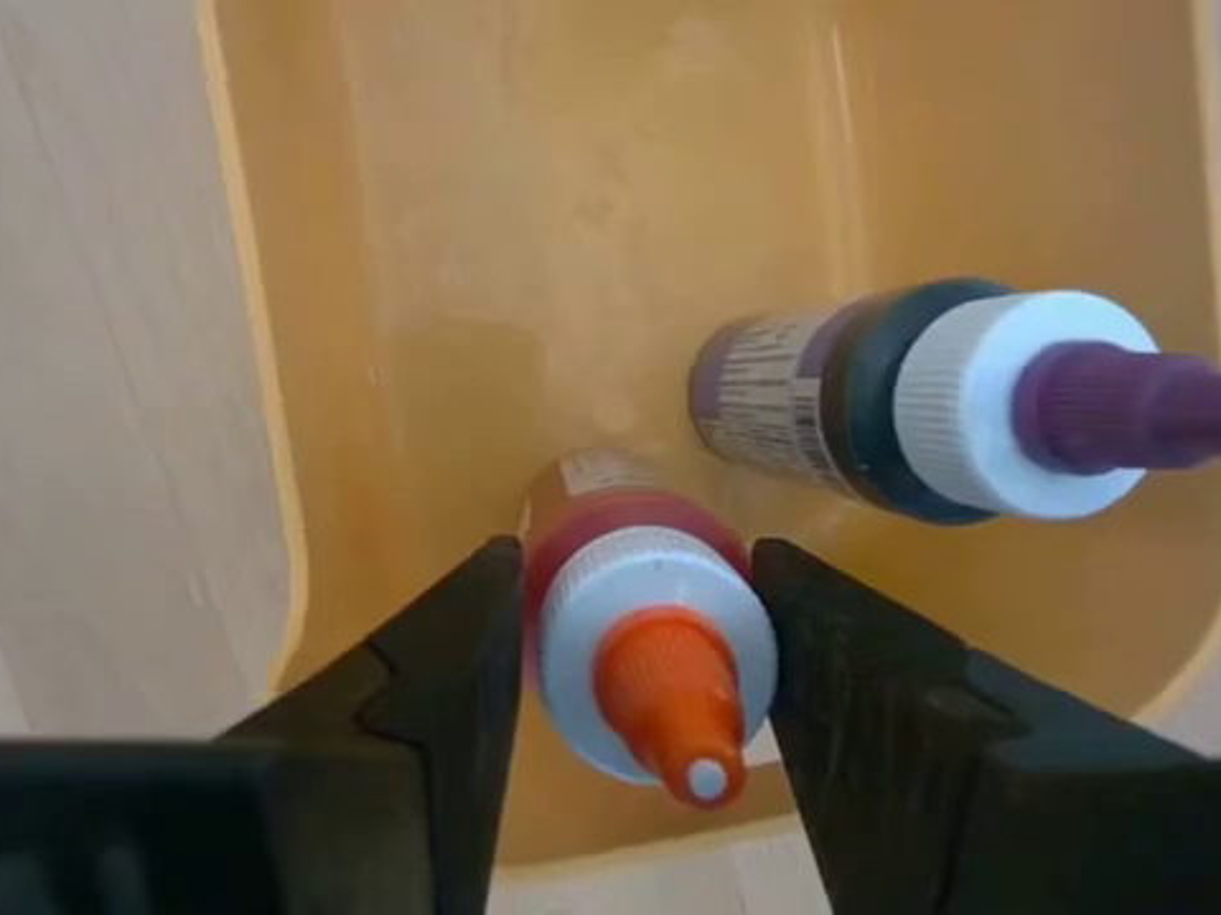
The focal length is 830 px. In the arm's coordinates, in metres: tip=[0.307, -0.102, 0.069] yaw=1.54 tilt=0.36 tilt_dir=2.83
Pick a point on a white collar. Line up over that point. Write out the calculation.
White collar: pixel (578, 598)
Spot straight below the gripper: (628, 593)
Offset right in the image ≈ -0.009 m
Offset up in the image ≈ 0.004 m
Image right, in the arm's axes = (cos(yaw), sin(yaw)) = (cos(1.54), sin(1.54)) = (0.031, 1.000)
Image up, in the arm's axes = (-sin(yaw), cos(yaw)) = (-1.000, 0.031)
Move = offset right · image right + offset up · image up = -0.009 · (0.031, 1.000) + 0.004 · (-1.000, 0.031) = (-0.004, -0.009) m
Target = tip + move = (0.307, -0.102) + (-0.004, -0.009) = (0.303, -0.111) m
Length of the move = √((-0.004)² + (-0.009)²) = 0.010 m
Lined up before moving (within 0.02 m)? 0.010 < 0.02, so yes
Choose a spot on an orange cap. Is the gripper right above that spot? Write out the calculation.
Orange cap: pixel (644, 634)
Spot straight below the gripper: (628, 593)
Offset right in the image ≈ -0.003 m
Offset up in the image ≈ 0.001 m
Image right, in the arm's axes = (cos(yaw), sin(yaw)) = (cos(1.54), sin(1.54)) = (0.031, 1.000)
Image up, in the arm's axes = (-sin(yaw), cos(yaw)) = (-1.000, 0.031)
Move = offset right · image right + offset up · image up = -0.003 · (0.031, 1.000) + 0.001 · (-1.000, 0.031) = (-0.001, -0.003) m
Target = tip + move = (0.307, -0.102) + (-0.001, -0.003) = (0.306, -0.105) m
Length of the move = √((-0.001)² + (-0.003)²) = 0.003 m
Lined up (within 0.02 m)? 0.003 < 0.02, so yes
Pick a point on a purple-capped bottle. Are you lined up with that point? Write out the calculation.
Purple-capped bottle: pixel (934, 395)
Spot straight below the gripper: (628, 593)
Offset right in the image ≈ 0.035 m
Offset up in the image ≈ 0.026 m
Image right, in the arm's axes = (cos(yaw), sin(yaw)) = (cos(1.54), sin(1.54)) = (0.031, 1.000)
Image up, in the arm's axes = (-sin(yaw), cos(yaw)) = (-1.000, 0.031)
Move = offset right · image right + offset up · image up = 0.035 · (0.031, 1.000) + 0.026 · (-1.000, 0.031) = (-0.025, 0.036) m
Target = tip + move = (0.307, -0.102) + (-0.025, 0.036) = (0.282, -0.066) m
Length of the move = √((-0.025)² + 0.036²) = 0.044 m
Lined up (within 0.02 m)? 0.044 ≥ 0.02, so no
